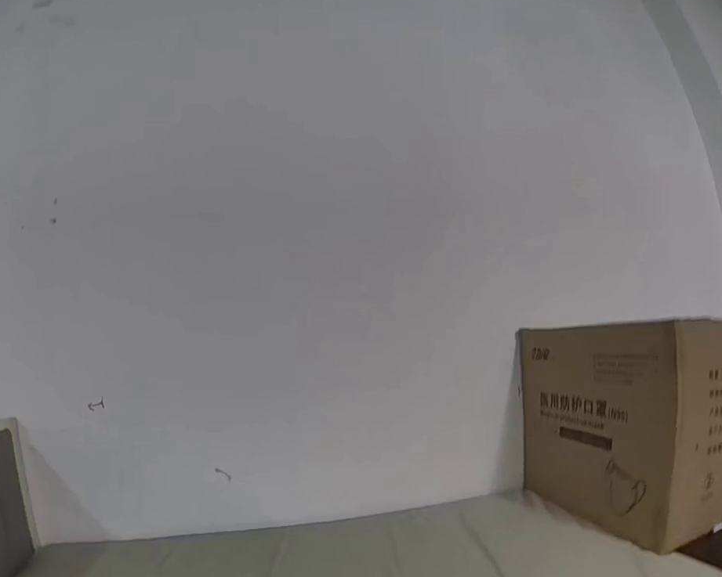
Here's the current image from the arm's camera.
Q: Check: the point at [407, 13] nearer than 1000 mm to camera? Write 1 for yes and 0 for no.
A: 0
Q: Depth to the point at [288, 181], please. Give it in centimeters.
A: 124.2
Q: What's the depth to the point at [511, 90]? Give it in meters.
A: 1.490
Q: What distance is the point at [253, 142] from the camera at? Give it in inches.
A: 48.7
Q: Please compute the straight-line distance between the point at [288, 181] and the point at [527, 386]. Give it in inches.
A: 36.5
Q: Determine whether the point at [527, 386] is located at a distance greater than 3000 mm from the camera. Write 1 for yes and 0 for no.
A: 0
